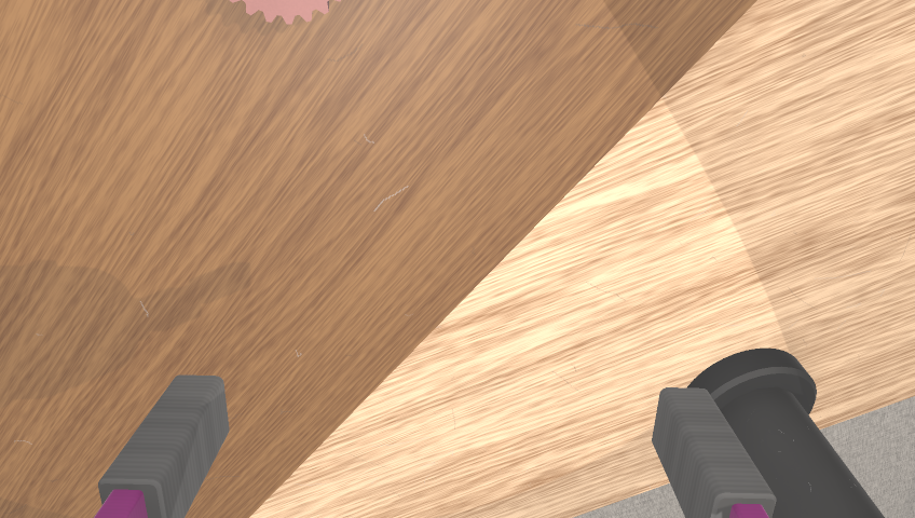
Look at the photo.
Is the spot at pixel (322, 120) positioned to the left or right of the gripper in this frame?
Left.
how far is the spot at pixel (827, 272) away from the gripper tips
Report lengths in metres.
0.362 m.
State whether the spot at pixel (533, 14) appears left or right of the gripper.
Right.
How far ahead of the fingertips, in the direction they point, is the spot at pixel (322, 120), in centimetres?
19.4 cm.
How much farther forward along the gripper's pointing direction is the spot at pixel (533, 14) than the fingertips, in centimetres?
19.7 cm.
